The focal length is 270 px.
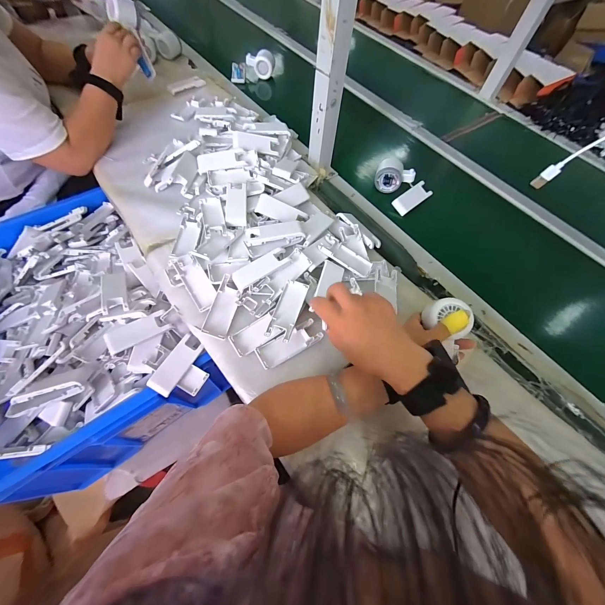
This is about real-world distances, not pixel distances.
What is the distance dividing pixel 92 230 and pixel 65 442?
0.45 m

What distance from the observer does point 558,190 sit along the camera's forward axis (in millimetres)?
861

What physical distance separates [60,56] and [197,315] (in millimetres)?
901

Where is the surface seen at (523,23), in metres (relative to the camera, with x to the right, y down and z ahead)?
(0.596, -0.753, 0.736)

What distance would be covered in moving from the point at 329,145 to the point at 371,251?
10.51 inches

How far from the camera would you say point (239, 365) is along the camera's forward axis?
16.26 inches

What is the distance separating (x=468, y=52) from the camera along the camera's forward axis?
92.2 centimetres

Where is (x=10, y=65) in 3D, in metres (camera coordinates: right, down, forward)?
(-0.621, -0.504, 0.580)

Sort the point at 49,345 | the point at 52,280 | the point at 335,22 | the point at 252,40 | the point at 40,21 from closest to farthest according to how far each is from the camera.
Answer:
the point at 335,22, the point at 49,345, the point at 52,280, the point at 40,21, the point at 252,40

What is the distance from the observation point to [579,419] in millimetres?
414

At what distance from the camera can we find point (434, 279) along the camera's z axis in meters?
0.52

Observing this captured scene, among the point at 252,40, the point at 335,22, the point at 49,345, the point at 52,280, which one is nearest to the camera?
the point at 335,22

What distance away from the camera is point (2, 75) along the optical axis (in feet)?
1.56

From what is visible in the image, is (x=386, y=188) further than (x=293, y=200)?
Yes

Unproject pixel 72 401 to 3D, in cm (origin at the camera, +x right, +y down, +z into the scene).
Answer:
(-36.4, 15.7, 43.3)

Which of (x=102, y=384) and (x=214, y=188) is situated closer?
(x=102, y=384)

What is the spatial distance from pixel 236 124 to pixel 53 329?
54.6 centimetres

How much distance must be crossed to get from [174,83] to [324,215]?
63.1 centimetres

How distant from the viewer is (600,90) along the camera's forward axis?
84.5cm

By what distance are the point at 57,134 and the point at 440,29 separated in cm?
123.9

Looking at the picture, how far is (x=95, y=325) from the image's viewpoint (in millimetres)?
463

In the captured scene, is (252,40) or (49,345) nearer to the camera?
(49,345)

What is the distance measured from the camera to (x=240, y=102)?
734 mm
